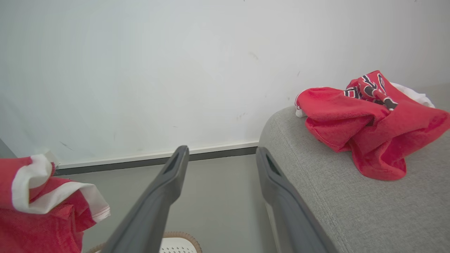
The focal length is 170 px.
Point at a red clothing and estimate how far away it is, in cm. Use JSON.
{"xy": [361, 125], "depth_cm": 20.5}
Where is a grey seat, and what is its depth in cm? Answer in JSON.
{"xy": [380, 216], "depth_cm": 18.0}
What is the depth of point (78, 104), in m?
0.681
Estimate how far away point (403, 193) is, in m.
0.185
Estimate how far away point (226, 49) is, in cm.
58.0
